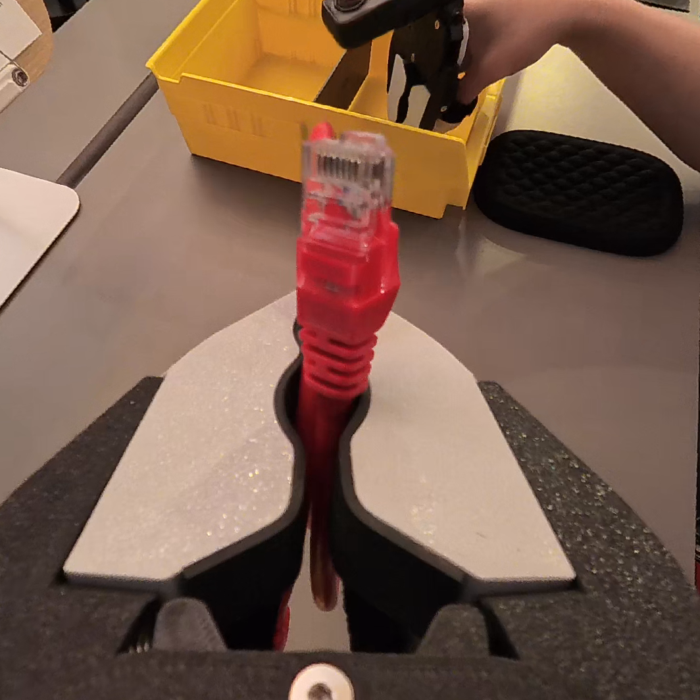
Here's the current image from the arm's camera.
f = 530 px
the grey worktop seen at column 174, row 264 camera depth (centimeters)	46.3
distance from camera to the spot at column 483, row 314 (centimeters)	44.8
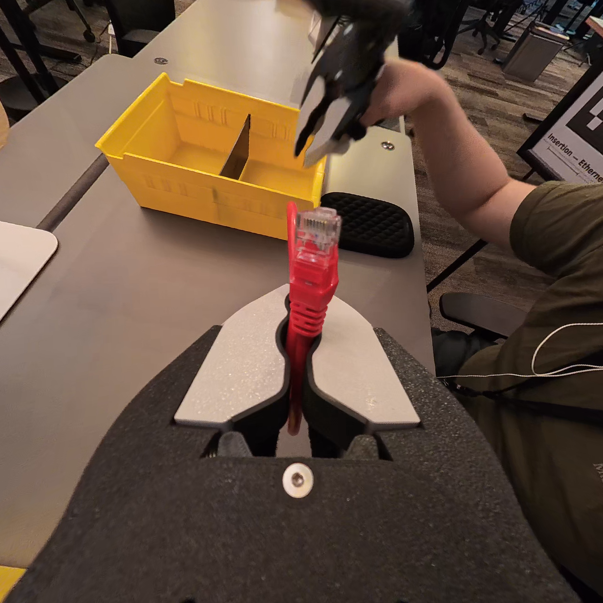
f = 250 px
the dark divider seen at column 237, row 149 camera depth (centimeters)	41.3
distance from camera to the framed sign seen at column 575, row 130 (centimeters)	58.2
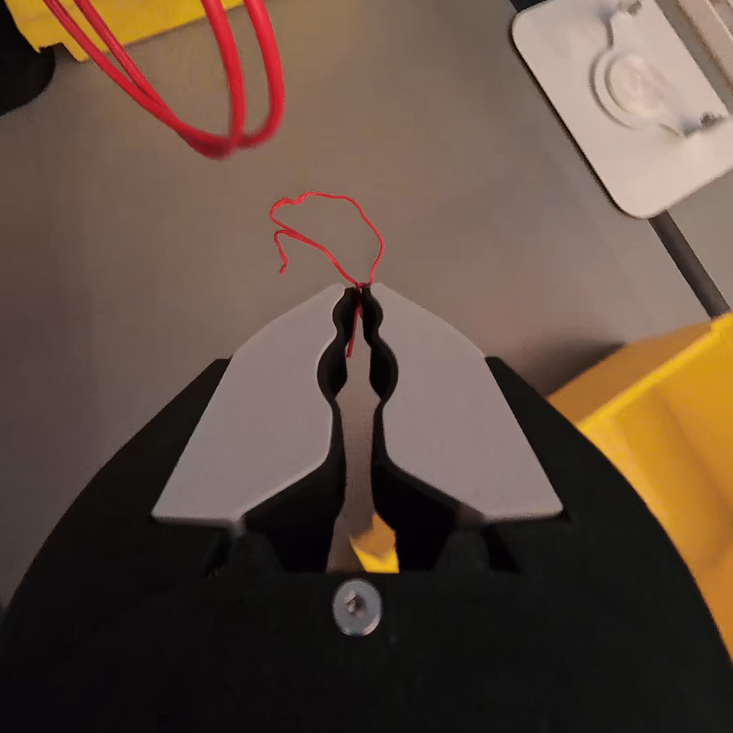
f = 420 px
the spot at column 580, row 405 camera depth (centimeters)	27.5
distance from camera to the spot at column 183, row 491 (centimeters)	7.0
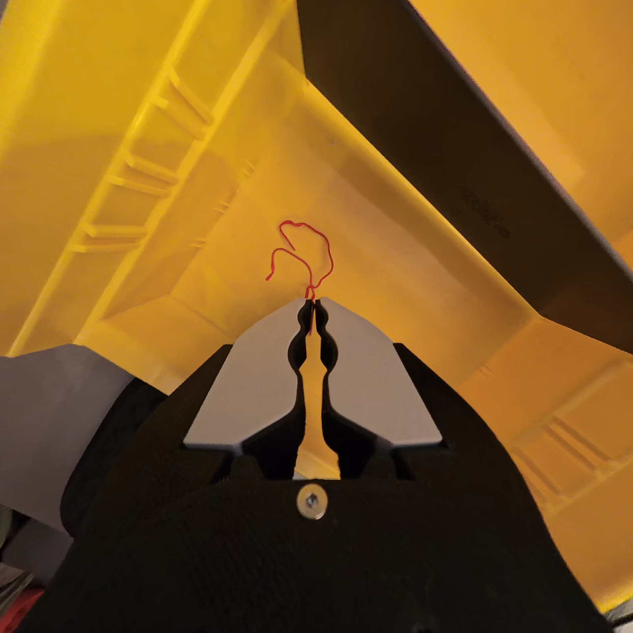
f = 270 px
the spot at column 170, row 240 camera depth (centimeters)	11.7
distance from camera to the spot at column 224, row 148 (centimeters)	10.4
